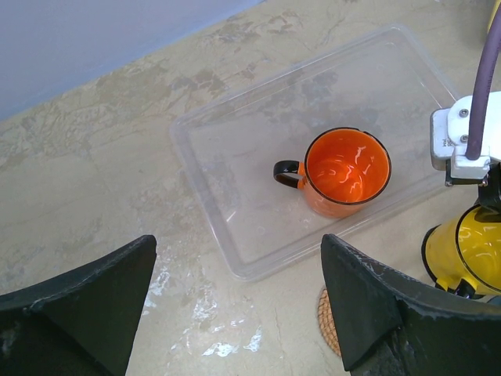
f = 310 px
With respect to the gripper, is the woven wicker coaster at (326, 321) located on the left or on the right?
right

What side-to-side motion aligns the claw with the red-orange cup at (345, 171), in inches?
5.1 inches to the right

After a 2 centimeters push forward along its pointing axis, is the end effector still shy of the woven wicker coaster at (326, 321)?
yep

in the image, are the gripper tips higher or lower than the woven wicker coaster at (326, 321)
higher

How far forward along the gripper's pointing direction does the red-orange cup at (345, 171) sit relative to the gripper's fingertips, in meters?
roughly 0.203 meters

